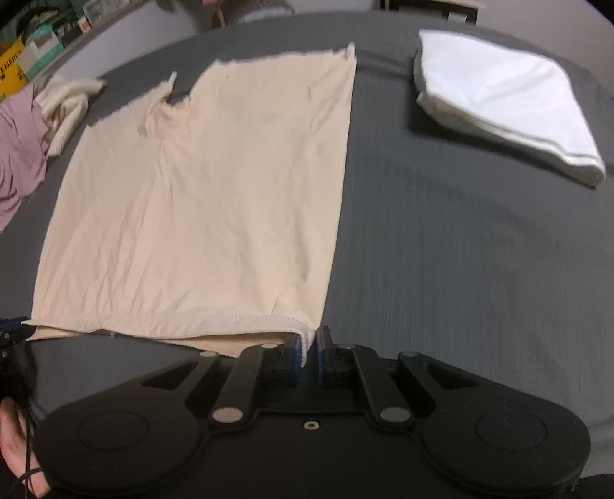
Q1. How far is the folded white garment @ <503, 100> from me, looking through this camera? Roughly is fine. Don't use digits.
A1. sixteen centimetres

Q2. Which has more distance from the camera: the point at <390, 125> or the point at <82, 143>?
A2. the point at <82, 143>

Q3. how far away is the point at <203, 166> from the camera in this shot
Roughly is fine. Don't use digits.
A3. twenty-two centimetres

Q4. how far away is the point at <248, 245> from the camera in this shot
Roughly is fine. Don't use digits.
A4. eighteen centimetres

Q5. does the point at <418, 129> sit further than 10 centimetres away from the lens
A5. yep

Q6. What's the depth of the point at <178, 134> in this frame? Roughly is fine. Don't use digits.
A6. twenty-four centimetres

